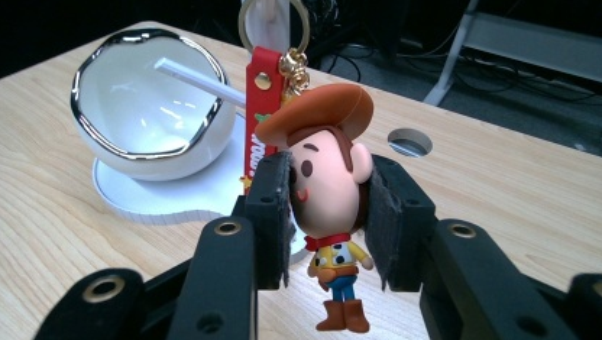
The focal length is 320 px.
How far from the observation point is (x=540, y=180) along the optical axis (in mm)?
317

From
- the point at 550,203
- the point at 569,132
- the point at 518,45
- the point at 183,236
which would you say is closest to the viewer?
the point at 183,236

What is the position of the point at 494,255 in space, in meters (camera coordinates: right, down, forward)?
(0.038, 0.017, 0.062)

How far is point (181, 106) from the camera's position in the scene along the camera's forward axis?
322 mm

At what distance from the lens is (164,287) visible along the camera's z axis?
66 mm

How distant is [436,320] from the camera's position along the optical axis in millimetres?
68

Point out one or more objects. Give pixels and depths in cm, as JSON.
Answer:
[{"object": "cowboy keychain", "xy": [327, 185], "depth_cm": 9.2}]

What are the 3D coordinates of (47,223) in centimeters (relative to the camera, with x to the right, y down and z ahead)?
(-22.9, 4.8, 28.1)

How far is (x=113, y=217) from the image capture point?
0.285m

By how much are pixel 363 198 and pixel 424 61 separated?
1.901 meters

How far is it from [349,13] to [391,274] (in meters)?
1.953

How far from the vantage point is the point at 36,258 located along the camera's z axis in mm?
257

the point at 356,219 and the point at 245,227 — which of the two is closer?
the point at 245,227

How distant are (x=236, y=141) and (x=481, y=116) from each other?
4.696ft

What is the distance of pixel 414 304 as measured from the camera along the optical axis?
0.232m

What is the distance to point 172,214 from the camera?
0.895 ft

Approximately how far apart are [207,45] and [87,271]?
1.309ft

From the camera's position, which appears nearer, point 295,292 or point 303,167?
point 303,167
